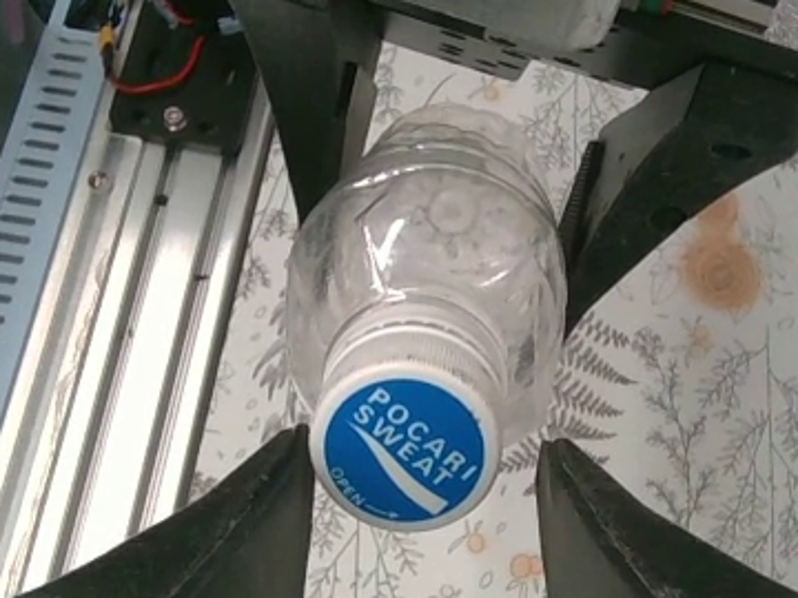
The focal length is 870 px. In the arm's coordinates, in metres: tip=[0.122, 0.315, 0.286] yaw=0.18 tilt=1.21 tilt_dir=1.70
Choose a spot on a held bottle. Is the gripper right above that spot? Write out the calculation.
Held bottle: pixel (426, 277)
Where the gripper would land: (424, 456)
Error right in the picture ~ 0.000 m
Error up in the picture ~ 0.032 m
Picture right, in the arm's axes = (cos(yaw), sin(yaw)) = (cos(0.18), sin(0.18)) = (0.984, 0.179)
Picture up, in the arm's axes = (-sin(yaw), cos(yaw)) = (-0.179, 0.984)
Move = error right * picture right + error up * picture up = 0.000 * (0.984, 0.179) + 0.032 * (-0.179, 0.984) = (-0.006, 0.031) m
Goal = tip + move = (0.122, 0.315) + (-0.006, 0.031) = (0.116, 0.346) m
Distance to move = sqrt((-0.006)**2 + 0.031**2) = 0.032 m
Lined up (within 0.02 m)? 0.032 >= 0.02, so no
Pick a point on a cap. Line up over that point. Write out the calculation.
Cap: pixel (406, 441)
Where the gripper would land: (424, 456)
Error right in the picture ~ -0.005 m
Error up in the picture ~ -0.002 m
Picture right, in the arm's axes = (cos(yaw), sin(yaw)) = (cos(0.18), sin(0.18)) = (0.984, 0.179)
Picture up, in the arm's axes = (-sin(yaw), cos(yaw)) = (-0.179, 0.984)
Move = error right * picture right + error up * picture up = -0.005 * (0.984, 0.179) + (-0.002) * (-0.179, 0.984) = (-0.005, -0.003) m
Goal = tip + move = (0.122, 0.315) + (-0.005, -0.003) = (0.117, 0.312) m
Distance to move = sqrt((-0.005)**2 + (-0.003)**2) = 0.006 m
Lined up before the move (within 0.02 m)? 0.006 < 0.02, so yes
